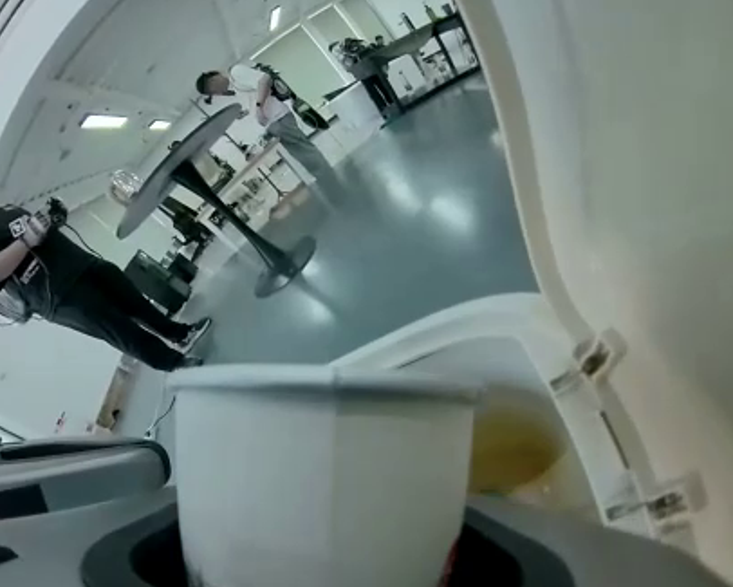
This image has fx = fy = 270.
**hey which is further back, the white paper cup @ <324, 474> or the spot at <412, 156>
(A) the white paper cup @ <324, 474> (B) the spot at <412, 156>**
(B) the spot at <412, 156>

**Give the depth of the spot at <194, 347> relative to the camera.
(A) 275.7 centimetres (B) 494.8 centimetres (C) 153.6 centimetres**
(C) 153.6 centimetres

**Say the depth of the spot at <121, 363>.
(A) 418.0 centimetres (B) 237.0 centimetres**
(B) 237.0 centimetres

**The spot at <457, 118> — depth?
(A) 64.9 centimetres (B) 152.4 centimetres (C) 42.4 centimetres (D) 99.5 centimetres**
(B) 152.4 centimetres

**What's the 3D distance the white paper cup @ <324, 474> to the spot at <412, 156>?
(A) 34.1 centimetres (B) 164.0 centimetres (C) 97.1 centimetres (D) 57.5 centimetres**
(B) 164.0 centimetres

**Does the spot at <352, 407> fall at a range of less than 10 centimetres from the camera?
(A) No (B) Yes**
(B) Yes

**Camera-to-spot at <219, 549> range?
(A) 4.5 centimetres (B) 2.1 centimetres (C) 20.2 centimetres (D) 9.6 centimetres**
(A) 4.5 centimetres

